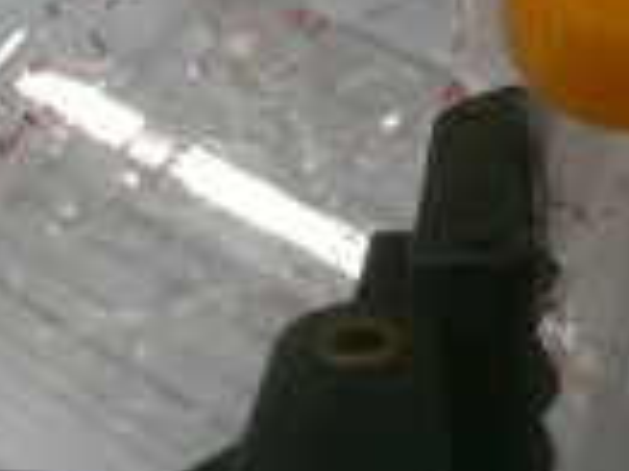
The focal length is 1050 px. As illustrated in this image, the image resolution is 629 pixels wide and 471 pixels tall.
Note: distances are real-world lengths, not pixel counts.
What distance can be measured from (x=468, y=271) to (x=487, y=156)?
1.7 centimetres

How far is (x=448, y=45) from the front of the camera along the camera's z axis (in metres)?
0.132

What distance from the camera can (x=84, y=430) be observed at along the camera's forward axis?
0.191 metres

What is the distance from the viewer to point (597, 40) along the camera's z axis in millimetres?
60

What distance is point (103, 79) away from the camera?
140 millimetres

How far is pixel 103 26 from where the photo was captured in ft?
0.469

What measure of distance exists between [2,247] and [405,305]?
0.217ft

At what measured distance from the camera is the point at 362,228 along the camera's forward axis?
0.411 ft

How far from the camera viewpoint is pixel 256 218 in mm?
128

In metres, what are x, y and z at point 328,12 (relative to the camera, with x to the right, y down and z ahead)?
(0.002, -0.030, 0.140)

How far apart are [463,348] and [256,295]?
0.161 feet

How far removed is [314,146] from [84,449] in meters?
0.083

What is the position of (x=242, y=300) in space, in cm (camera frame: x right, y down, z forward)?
(-0.7, 0.7, 12.3)

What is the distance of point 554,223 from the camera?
0.089 metres

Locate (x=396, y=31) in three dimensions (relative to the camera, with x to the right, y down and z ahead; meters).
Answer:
(0.011, -0.027, 0.136)

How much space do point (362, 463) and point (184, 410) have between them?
58 mm

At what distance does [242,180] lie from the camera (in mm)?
131
